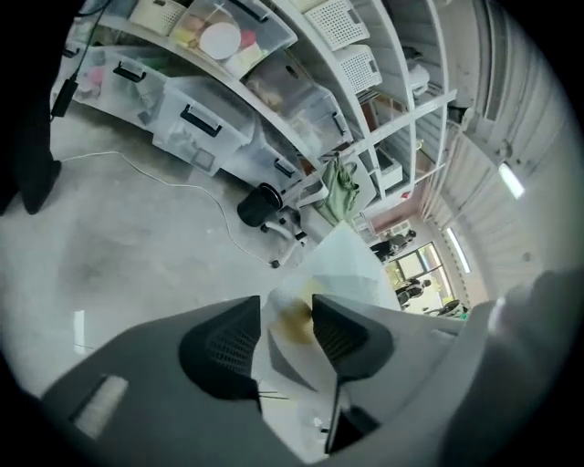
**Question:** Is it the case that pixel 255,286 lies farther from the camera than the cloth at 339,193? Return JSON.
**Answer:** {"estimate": false}

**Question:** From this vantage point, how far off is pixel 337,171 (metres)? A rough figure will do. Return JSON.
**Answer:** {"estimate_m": 0.81}

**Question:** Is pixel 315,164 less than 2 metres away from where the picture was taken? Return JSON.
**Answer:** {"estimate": true}

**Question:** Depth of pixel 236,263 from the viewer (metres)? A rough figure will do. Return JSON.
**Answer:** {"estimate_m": 0.75}

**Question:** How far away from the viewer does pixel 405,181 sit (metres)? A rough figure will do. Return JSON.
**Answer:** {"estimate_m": 1.38}

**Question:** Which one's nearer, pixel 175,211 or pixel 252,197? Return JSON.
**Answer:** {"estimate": "pixel 175,211"}

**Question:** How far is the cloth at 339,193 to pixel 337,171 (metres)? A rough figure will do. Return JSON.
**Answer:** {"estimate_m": 0.17}

